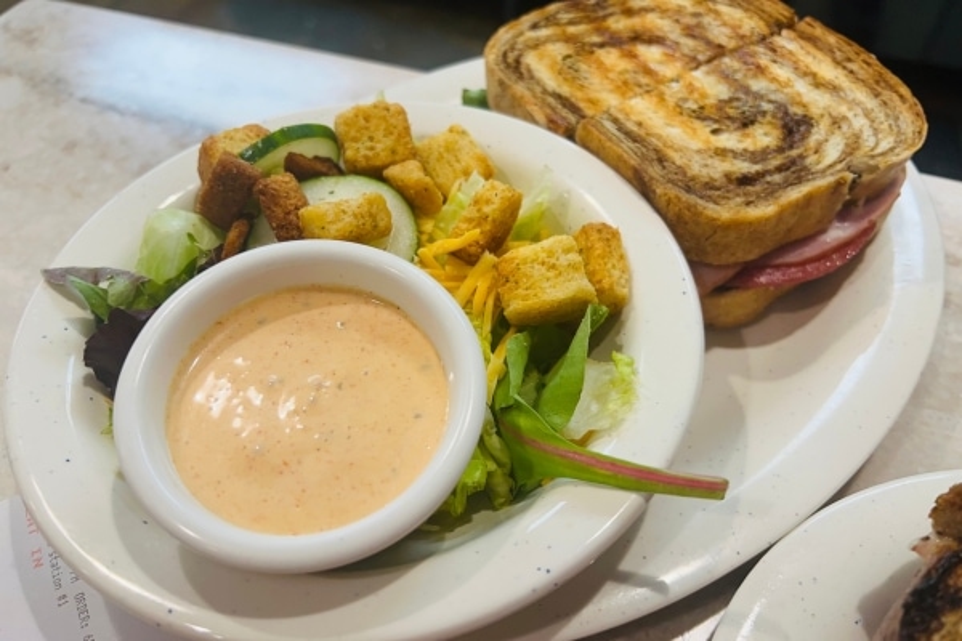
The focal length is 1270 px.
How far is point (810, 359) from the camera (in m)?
0.327
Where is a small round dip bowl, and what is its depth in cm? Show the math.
Pixel: (226, 298)
Endpoints: (121, 465), (473, 334)
Span in pixels = sqrt((473 - 121)^2 + (465 - 334)^2) = 376 px
Actual span ≈ 7.7 cm
Distance from the camera = focal length * actual span / span in pixels = 1270 * 7.7 / 376 = 26.0 cm
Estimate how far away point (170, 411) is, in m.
0.264
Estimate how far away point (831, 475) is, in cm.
29.0
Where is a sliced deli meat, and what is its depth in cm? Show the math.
Pixel: (807, 249)
Endpoints: (701, 295), (903, 181)
Span in pixels = sqrt((903 - 701)^2 + (295 - 181)^2) = 232 px
Actual span ≈ 6.1 cm
Distance from the camera = focal length * actual span / span in pixels = 1270 * 6.1 / 232 = 33.4 cm
